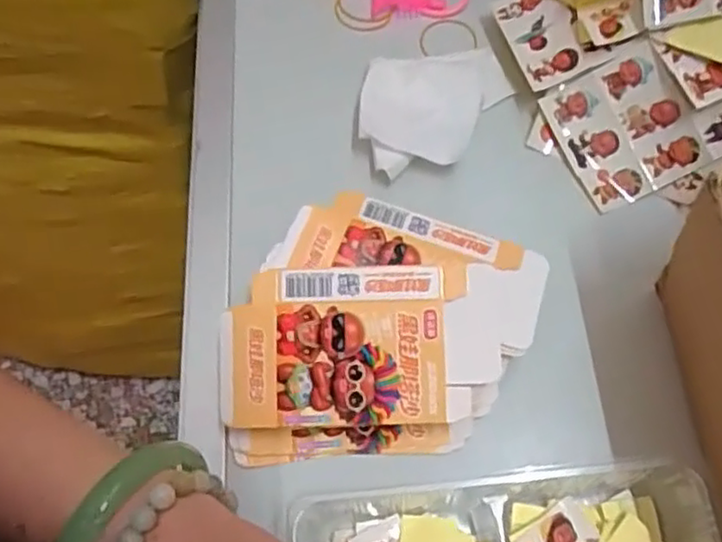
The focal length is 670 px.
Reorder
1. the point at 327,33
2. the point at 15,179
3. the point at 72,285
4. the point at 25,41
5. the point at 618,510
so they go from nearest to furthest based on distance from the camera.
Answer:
the point at 618,510 < the point at 327,33 < the point at 25,41 < the point at 15,179 < the point at 72,285

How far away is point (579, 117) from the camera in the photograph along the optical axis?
45.0 centimetres

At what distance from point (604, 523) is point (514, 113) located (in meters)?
0.269

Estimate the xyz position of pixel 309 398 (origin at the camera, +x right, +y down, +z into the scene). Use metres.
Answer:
(-0.027, 0.068, 0.357)

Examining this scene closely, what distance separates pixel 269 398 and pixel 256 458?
0.046 meters

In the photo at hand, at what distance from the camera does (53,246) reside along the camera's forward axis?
0.817 meters

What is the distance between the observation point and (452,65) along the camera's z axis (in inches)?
18.61

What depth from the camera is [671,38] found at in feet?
1.375

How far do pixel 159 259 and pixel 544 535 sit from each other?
61.3cm

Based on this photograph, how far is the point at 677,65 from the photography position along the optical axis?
414mm

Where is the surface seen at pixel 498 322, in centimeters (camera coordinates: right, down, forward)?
(7.5, 2.8, 36.4)

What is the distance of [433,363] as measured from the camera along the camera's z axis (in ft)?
1.170

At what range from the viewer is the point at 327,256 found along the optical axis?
38.2 centimetres

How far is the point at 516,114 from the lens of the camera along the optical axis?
463mm

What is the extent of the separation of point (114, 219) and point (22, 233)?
4.82 inches

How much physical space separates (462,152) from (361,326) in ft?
0.507

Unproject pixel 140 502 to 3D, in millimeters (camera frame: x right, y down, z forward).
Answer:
(-82, 86, 253)

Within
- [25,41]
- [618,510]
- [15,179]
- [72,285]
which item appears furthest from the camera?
[72,285]

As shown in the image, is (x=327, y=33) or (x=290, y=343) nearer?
(x=290, y=343)

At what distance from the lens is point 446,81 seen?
46.2 centimetres

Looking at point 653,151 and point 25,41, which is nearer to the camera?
point 653,151

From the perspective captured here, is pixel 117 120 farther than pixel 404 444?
Yes

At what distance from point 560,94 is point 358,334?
225 mm
